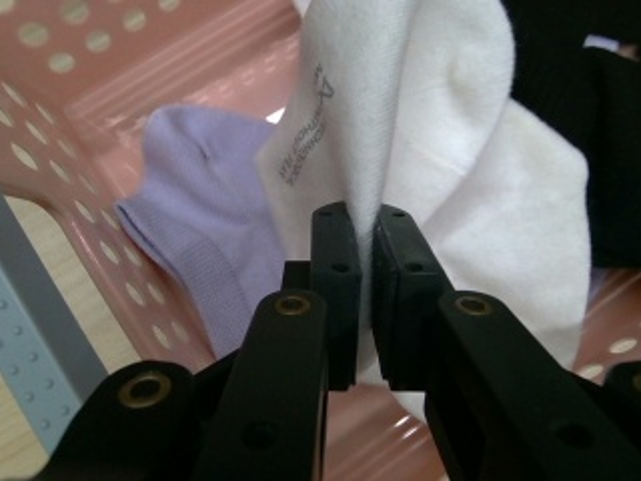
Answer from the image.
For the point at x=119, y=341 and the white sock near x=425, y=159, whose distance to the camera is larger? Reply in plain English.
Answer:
Of the two, the point at x=119, y=341 and the white sock near x=425, y=159, the farther is the point at x=119, y=341.
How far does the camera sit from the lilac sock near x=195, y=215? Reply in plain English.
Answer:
Judging by eye, the lilac sock near x=195, y=215 is 6.5 inches from the camera.
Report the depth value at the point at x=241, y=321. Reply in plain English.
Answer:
The camera is separated from the point at x=241, y=321 by 6.4 inches.
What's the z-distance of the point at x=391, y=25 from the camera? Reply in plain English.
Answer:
The z-distance from the camera to the point at x=391, y=25 is 3.5 inches.
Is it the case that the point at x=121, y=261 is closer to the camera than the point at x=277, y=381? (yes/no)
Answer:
No.
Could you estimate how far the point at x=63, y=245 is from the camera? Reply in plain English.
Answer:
Along the camera's viewing axis, the point at x=63, y=245 is 6.7 inches out.
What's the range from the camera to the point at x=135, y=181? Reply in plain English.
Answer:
The depth of the point at x=135, y=181 is 6.8 inches.
